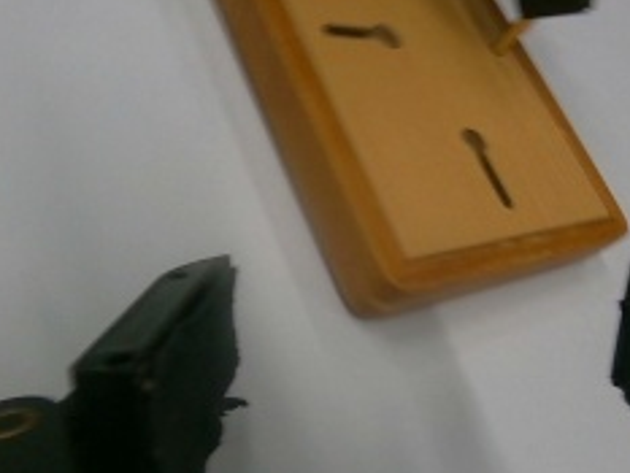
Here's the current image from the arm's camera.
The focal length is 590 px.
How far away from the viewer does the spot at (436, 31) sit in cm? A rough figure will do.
Somewhere near 21 cm.
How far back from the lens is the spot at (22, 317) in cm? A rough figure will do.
I'd estimate 13 cm.
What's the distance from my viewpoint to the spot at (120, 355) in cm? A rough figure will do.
It's roughly 7 cm from the lens.
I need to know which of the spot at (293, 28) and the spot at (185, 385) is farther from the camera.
The spot at (293, 28) is further.
